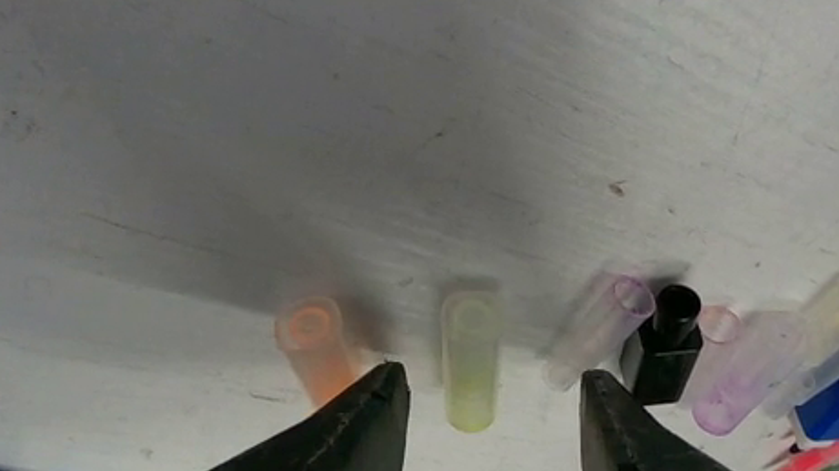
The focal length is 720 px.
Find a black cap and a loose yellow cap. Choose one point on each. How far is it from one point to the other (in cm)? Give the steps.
Black cap: at (667, 342), depth ≈ 14.7 cm
Loose yellow cap: at (470, 355), depth ≈ 15.6 cm
Offset in the image plane ≈ 4.1 cm
Depth offset = 15.6 - 14.7 = 0.9 cm
Total distance = sqrt(offset in the image plane^2 + depth offset^2) = sqrt(4.1^2 + 0.9^2) = 4.2 cm
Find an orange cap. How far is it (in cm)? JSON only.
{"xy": [312, 337], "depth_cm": 13.6}
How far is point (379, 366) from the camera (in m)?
0.145
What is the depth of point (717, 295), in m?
0.152
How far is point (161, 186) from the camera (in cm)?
10.9
